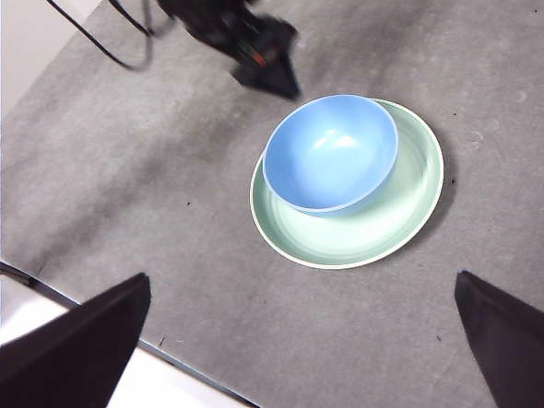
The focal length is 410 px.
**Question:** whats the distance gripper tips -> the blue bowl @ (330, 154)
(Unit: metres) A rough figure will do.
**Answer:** about 0.35 m

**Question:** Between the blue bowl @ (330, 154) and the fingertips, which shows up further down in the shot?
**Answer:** the fingertips

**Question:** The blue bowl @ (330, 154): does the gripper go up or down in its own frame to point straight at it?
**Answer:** down

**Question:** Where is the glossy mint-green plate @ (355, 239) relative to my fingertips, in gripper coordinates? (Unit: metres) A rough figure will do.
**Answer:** right by 0.05 m, down by 0.12 m, forward by 0.25 m

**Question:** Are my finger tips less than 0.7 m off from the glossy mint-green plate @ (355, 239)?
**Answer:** yes

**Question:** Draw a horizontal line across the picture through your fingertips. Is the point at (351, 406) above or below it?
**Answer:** below

